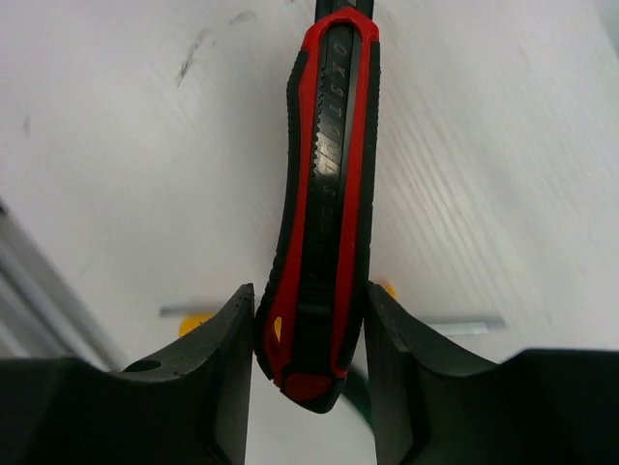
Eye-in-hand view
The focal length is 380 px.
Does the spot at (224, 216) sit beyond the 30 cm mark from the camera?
nope
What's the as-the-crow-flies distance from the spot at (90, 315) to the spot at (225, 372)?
15.1 cm
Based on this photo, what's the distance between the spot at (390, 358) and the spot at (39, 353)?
20.5 cm
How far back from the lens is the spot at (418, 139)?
17.4 cm
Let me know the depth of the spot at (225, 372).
9.1 cm
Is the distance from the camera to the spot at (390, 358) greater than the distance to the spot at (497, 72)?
nope
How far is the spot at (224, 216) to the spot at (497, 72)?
14.1 cm
